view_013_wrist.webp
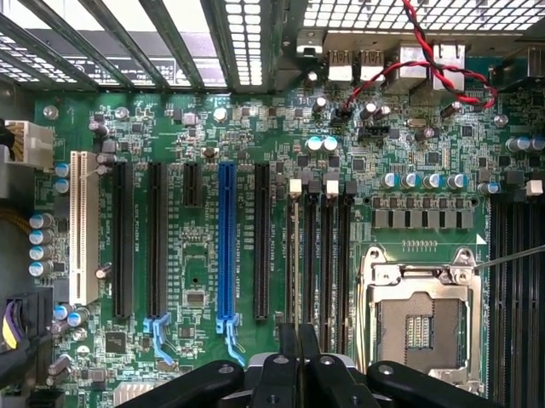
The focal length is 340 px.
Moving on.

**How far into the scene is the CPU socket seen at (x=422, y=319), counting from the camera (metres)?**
Depth: 0.202 m.

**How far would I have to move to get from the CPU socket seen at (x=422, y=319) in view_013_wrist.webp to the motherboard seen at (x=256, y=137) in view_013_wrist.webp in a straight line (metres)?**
Roughly 0.149 m.

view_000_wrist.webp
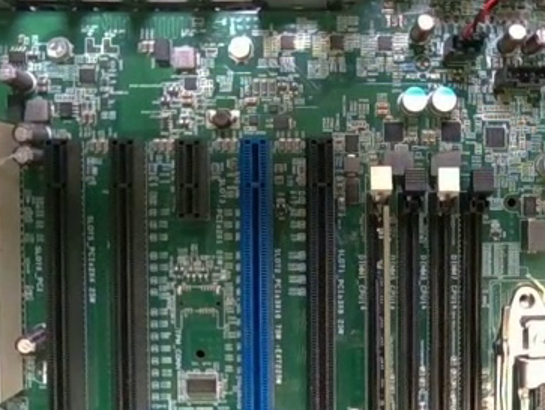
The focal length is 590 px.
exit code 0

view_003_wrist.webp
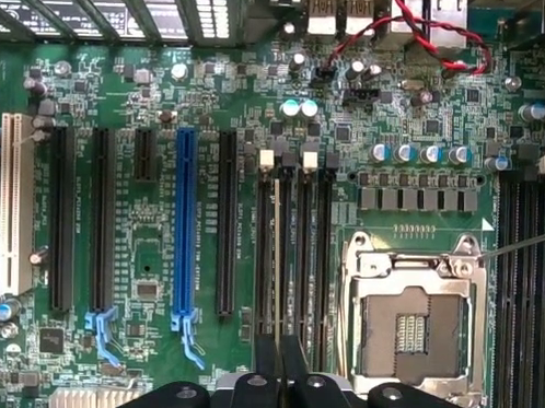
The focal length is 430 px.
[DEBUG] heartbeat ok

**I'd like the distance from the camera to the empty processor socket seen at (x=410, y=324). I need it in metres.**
I'd say 0.228 m.

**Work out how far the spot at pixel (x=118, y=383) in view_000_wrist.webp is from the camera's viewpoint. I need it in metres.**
Approximately 0.198 m.

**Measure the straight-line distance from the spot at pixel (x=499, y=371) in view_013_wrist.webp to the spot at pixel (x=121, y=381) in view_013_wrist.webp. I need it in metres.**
Around 0.231 m.

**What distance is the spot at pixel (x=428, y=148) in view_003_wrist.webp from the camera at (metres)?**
The camera is 0.218 m from the spot at pixel (x=428, y=148) in view_003_wrist.webp.

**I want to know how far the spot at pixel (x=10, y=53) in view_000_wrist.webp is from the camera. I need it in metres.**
It's about 0.203 m away.

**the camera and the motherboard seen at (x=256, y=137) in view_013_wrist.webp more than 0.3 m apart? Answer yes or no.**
no

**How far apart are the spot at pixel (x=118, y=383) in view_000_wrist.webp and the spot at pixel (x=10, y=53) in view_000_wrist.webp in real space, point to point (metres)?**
I'd say 0.113 m.

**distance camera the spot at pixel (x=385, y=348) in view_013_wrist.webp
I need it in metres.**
0.202 m from the camera.

